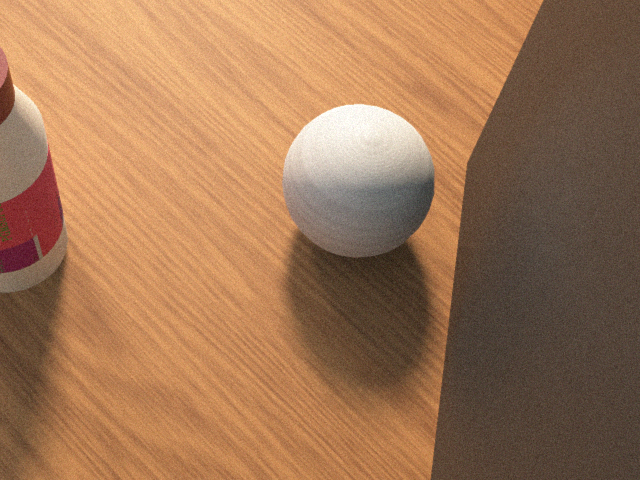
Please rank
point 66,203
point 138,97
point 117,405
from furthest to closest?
point 138,97
point 66,203
point 117,405

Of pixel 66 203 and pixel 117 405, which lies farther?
pixel 66 203

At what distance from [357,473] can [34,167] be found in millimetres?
147

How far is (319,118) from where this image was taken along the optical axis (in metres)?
0.327

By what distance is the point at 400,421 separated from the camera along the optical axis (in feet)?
1.057

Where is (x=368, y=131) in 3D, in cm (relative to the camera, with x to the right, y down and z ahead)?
(1.7, -3.8, 31.3)

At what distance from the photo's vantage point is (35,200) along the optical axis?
29.2 cm

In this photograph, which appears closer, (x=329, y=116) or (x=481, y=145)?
(x=329, y=116)

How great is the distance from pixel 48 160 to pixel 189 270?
73 millimetres

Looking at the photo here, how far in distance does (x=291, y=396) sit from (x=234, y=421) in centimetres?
2.2

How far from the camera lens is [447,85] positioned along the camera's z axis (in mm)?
404

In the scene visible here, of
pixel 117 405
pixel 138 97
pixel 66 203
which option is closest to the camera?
pixel 117 405

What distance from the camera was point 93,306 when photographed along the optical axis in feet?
1.079

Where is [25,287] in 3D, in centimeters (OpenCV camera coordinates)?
(-10.7, 1.7, 32.8)

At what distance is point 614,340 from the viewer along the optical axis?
6.71 inches

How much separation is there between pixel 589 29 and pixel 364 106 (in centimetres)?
10.6

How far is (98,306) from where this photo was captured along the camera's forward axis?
0.329 metres

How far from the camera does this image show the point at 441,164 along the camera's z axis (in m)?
0.382

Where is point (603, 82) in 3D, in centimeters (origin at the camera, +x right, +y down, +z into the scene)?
(6.7, -3.7, 21.4)

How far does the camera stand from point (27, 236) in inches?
11.90

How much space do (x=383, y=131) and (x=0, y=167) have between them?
5.00 inches

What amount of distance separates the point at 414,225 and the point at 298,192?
4.4 centimetres

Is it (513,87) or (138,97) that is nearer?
(513,87)
